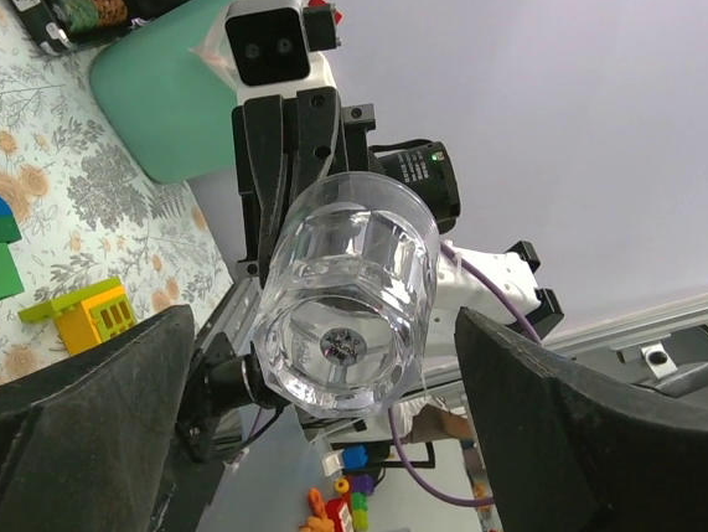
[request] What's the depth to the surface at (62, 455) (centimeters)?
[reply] roughly 7.6 centimeters
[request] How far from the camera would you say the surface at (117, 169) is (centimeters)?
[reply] roughly 56.7 centimeters
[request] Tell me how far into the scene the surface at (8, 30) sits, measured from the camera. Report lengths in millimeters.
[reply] roughly 449 millimeters
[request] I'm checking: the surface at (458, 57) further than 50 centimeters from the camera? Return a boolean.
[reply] true
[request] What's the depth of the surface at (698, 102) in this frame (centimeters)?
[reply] roughly 75.5 centimeters
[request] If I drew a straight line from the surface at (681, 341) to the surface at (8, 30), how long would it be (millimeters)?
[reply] roughly 1082 millimeters
